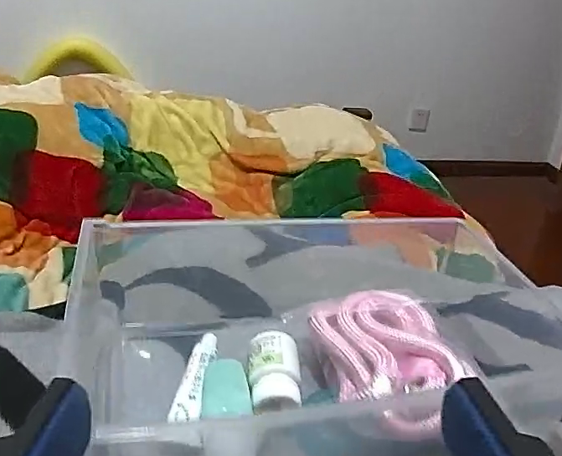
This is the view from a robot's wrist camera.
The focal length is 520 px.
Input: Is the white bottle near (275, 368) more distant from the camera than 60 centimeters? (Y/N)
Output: N
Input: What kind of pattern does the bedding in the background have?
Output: Multicoloured patchwork-like patches
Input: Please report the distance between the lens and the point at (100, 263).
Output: Around 29.4 centimeters
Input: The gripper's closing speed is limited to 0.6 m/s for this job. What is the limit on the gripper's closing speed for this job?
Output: 0.6 m/s
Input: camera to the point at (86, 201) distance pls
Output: Around 68.2 centimeters
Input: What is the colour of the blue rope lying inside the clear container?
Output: Pink
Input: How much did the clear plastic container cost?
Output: The price of the container cannot be determined from the photo.
